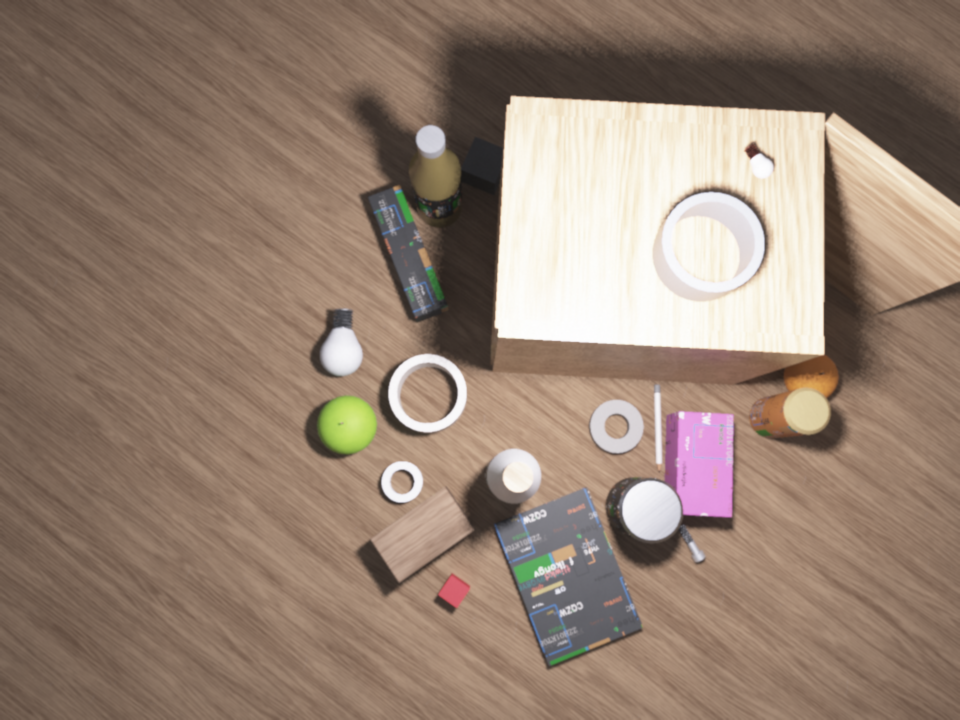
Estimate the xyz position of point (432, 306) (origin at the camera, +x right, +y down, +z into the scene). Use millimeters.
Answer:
(-60, -67, 1080)

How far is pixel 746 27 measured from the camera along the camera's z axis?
3.840 feet

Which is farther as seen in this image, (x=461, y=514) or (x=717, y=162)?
(x=461, y=514)

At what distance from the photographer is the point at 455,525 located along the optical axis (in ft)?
3.359

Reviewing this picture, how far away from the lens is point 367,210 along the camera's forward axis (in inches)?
44.70

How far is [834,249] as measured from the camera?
104.1 centimetres

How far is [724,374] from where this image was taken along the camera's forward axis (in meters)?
1.006

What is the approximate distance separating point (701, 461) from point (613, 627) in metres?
0.231

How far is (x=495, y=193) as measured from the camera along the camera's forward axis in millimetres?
1139

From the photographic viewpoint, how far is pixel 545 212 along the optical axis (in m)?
0.832

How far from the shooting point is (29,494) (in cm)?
108.6

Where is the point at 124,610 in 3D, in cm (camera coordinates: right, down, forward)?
(-44.2, 31.1, 106.9)

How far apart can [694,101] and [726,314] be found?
0.456m

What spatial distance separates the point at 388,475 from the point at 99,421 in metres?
0.378

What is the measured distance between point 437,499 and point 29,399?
0.544 metres

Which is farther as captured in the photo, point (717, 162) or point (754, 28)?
point (754, 28)

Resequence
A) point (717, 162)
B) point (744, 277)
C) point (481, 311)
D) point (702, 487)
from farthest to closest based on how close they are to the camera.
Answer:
point (481, 311) → point (702, 487) → point (717, 162) → point (744, 277)
